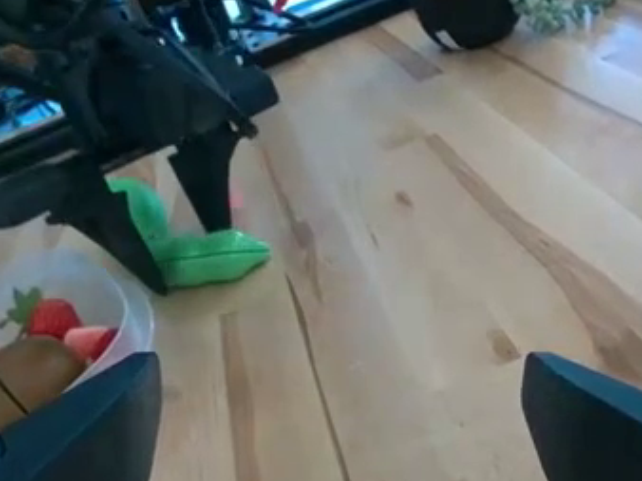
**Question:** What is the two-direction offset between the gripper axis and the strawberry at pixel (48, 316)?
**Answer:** 6.2 in left / 3.6 in down

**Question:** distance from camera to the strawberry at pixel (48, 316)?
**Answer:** about 14.1 in

